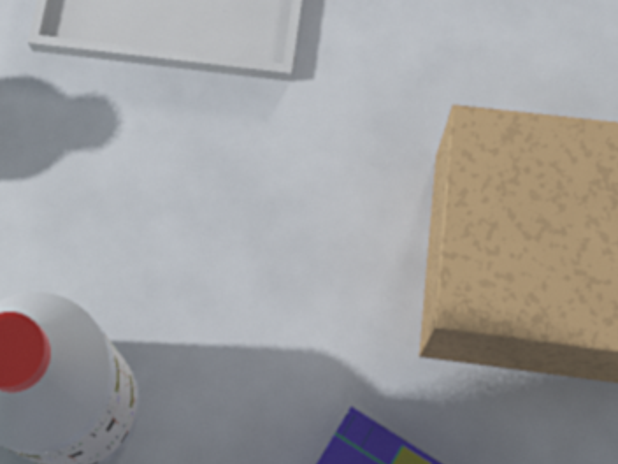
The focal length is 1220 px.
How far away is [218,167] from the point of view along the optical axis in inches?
25.94

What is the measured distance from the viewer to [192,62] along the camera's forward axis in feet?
2.178

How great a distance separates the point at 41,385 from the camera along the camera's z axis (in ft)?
1.603

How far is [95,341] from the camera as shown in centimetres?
51.6

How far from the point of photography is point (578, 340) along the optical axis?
559 mm

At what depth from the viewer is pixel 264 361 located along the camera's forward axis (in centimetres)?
63.1
